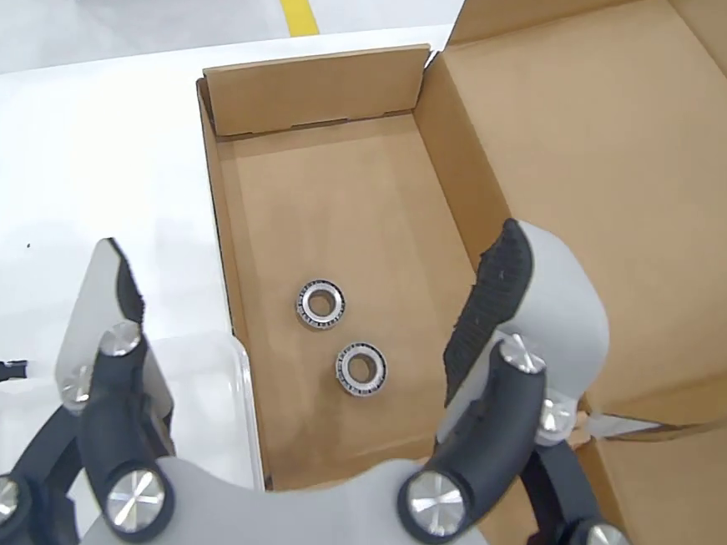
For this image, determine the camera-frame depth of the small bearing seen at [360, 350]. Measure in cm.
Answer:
29.5 centimetres, roughly.
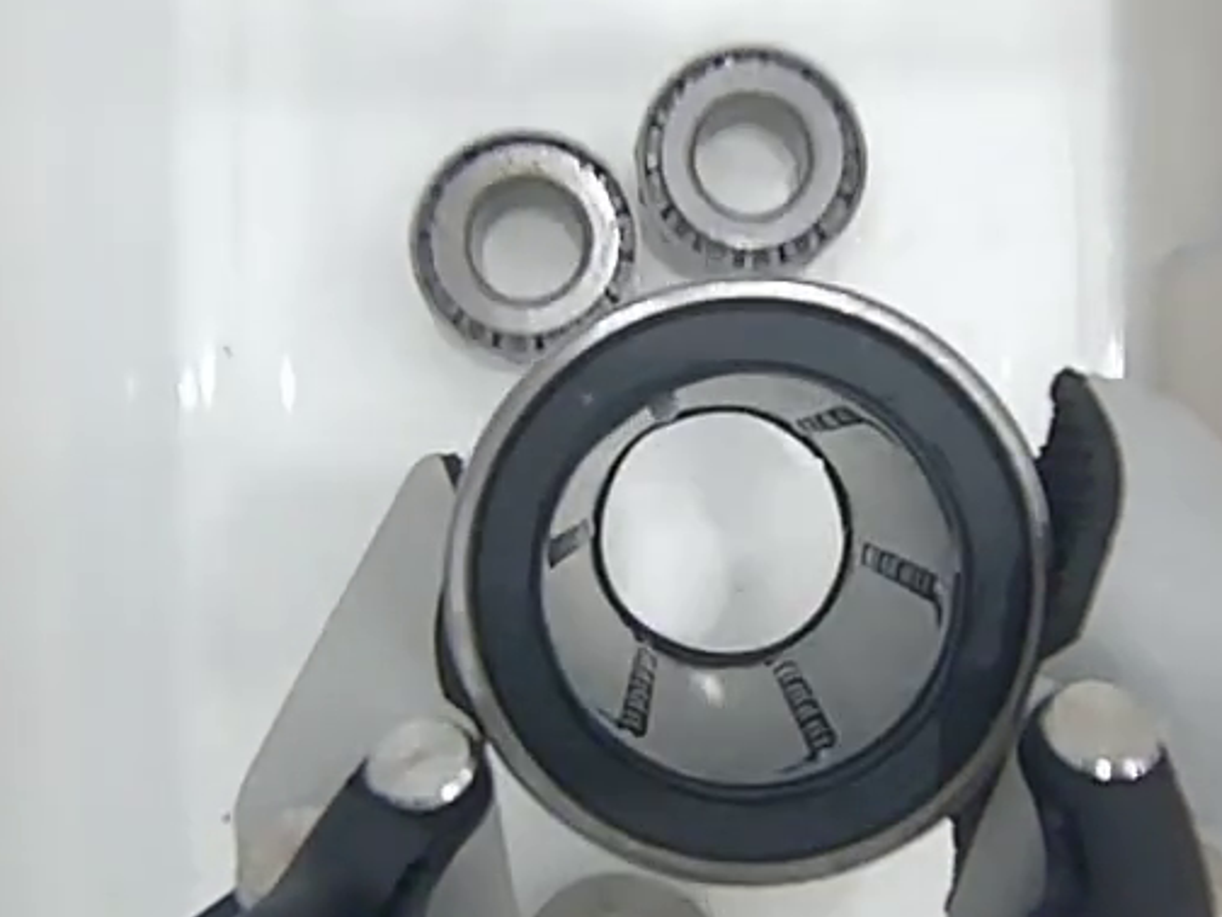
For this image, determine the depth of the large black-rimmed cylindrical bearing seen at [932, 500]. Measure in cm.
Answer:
10.2 centimetres, roughly.
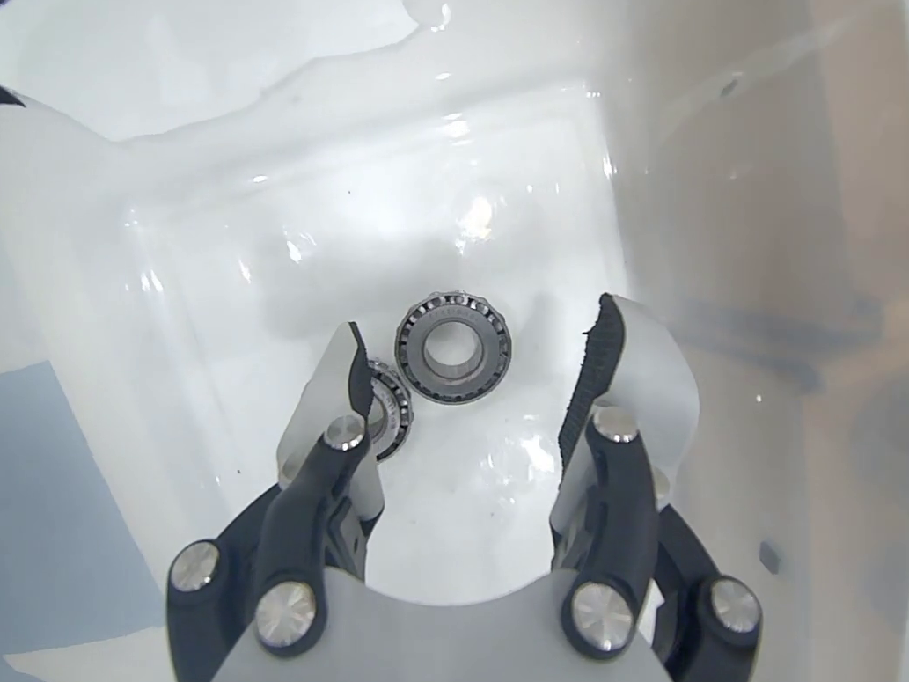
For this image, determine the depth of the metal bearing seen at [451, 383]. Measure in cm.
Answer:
14.2 centimetres, roughly.
